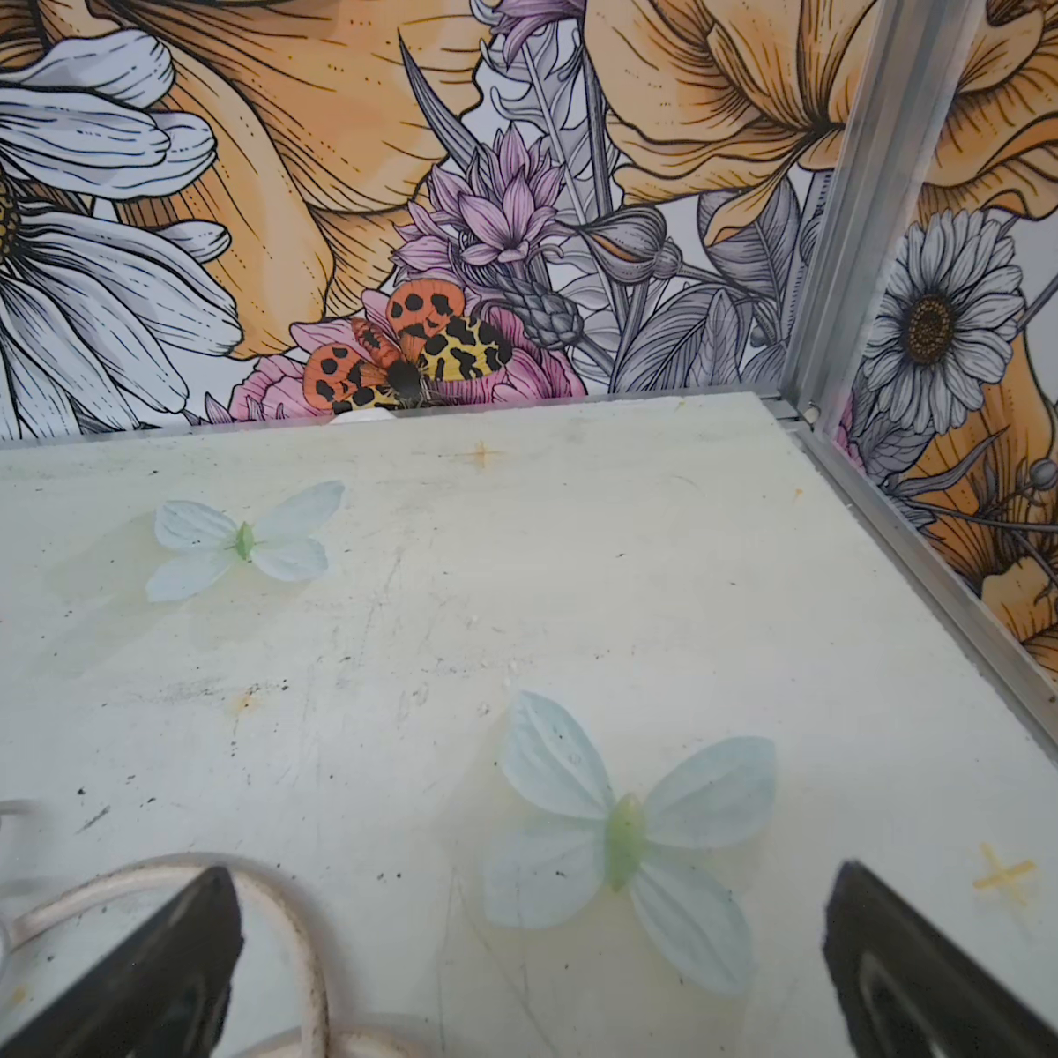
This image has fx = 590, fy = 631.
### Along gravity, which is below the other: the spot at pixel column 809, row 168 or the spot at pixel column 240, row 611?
the spot at pixel column 240, row 611

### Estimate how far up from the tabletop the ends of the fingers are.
approximately 10.4 centimeters

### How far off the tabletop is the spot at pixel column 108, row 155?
approximately 14.4 centimeters

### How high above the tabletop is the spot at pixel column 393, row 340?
approximately 3.2 centimeters

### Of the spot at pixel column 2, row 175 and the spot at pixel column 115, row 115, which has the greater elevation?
the spot at pixel column 115, row 115

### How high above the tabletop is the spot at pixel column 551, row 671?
approximately 0.0 centimeters

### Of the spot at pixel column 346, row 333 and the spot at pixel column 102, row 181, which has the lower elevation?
the spot at pixel column 346, row 333

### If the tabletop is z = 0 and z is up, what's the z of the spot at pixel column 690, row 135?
approximately 14.2 centimeters

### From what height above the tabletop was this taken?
approximately 20.4 centimeters

